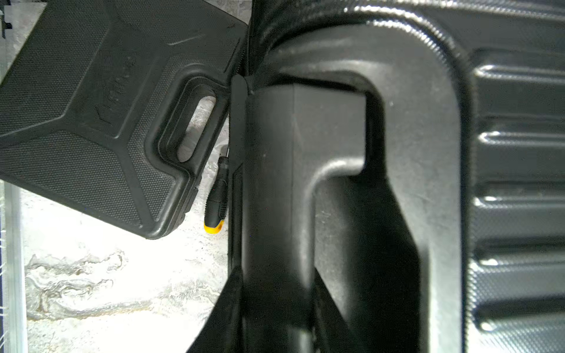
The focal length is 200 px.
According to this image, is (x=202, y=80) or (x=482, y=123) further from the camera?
(x=202, y=80)

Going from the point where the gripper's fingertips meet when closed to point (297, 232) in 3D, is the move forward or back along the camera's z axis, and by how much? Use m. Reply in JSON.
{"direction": "back", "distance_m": 0.027}

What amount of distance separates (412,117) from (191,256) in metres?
0.267

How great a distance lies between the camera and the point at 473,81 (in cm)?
6.9

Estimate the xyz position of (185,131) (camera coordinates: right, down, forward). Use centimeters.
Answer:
(-11.5, -4.4, 24.2)

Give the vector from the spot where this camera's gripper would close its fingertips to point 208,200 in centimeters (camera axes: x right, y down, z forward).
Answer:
(-8.5, -1.7, 14.1)

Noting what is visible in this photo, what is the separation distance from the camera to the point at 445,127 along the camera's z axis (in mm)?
68

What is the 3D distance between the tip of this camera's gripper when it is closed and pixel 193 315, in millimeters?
219

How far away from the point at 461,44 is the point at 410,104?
0.028 m

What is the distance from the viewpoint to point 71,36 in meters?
0.183

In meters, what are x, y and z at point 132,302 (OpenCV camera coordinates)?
(-0.177, 0.149, 0.238)

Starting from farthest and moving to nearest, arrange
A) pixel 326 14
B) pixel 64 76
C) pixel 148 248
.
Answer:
pixel 148 248 → pixel 64 76 → pixel 326 14

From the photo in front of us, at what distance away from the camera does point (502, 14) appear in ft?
0.234

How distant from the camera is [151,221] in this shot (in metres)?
0.185

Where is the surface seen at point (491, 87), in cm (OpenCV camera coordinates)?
(8.0, -2.9, 7.5)

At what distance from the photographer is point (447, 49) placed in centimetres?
6.6

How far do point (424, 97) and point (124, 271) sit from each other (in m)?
0.323

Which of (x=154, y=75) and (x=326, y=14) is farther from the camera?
(x=154, y=75)

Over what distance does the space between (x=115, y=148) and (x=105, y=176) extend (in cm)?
2.6

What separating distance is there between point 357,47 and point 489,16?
0.053 meters

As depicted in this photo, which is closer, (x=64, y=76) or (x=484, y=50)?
(x=484, y=50)

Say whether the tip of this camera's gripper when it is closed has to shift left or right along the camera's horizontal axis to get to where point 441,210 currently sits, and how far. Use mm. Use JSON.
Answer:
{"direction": "right", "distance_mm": 58}

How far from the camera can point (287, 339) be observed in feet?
0.221

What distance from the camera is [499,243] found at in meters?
0.081

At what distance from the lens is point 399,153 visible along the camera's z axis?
0.068 metres

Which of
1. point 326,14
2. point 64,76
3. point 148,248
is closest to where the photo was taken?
point 326,14
